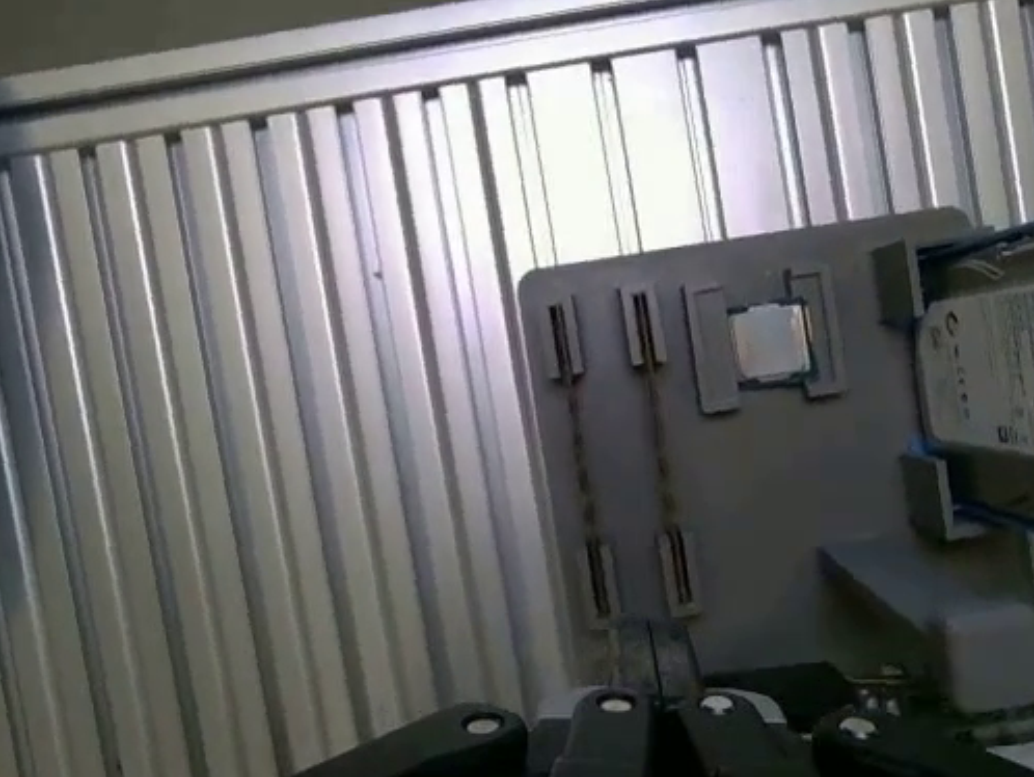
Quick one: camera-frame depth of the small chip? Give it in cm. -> 36.0
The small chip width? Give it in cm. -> 3.2
